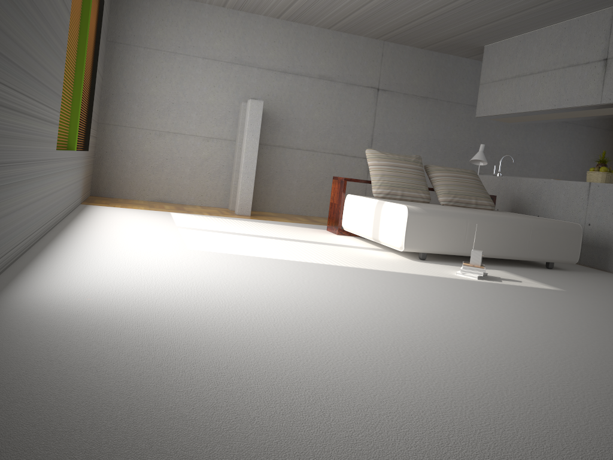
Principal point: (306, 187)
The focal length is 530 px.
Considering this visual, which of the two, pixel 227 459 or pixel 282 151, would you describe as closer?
pixel 227 459

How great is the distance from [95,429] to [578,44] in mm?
7239

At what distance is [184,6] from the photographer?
813cm

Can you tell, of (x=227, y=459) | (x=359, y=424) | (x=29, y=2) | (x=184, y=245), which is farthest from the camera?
(x=184, y=245)

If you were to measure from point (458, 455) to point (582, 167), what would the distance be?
34.7 ft

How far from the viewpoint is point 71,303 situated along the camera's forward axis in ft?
7.98

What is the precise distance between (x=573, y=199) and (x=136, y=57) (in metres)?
6.41

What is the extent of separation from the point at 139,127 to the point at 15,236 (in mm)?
5206

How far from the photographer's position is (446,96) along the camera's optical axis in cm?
961

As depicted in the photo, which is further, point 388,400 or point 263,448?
point 388,400

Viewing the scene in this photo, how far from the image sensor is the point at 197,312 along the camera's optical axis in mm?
2516

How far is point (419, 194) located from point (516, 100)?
2.59m

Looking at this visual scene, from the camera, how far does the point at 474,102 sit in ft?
32.1

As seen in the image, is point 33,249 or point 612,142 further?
point 612,142

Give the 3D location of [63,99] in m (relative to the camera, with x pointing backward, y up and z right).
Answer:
(-5.34, 0.89, -2.45)

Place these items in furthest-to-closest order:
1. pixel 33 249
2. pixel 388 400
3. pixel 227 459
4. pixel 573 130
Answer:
1. pixel 573 130
2. pixel 33 249
3. pixel 388 400
4. pixel 227 459

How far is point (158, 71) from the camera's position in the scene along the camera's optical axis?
808 cm

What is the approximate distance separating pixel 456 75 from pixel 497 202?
2793 mm

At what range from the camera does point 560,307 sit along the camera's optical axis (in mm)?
3679

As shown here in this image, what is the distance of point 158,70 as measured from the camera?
8083 millimetres

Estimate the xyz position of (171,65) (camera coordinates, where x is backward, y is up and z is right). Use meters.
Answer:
(-8.13, 1.88, -2.08)

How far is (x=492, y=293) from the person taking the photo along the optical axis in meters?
3.92

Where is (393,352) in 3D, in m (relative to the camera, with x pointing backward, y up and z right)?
(-2.28, -0.71, 0.37)
